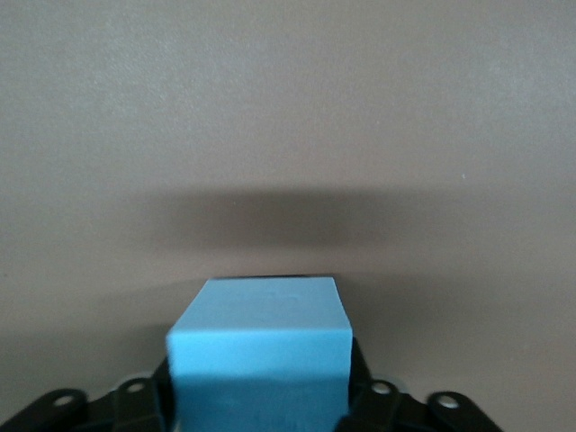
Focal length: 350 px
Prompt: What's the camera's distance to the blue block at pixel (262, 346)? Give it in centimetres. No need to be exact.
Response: 12 cm

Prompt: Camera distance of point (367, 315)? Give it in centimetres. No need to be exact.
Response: 18 cm

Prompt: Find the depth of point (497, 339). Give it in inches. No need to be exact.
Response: 8 in

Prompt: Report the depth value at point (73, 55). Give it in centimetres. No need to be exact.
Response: 14 cm

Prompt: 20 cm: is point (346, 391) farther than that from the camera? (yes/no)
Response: no

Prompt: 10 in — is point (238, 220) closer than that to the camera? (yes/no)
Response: yes

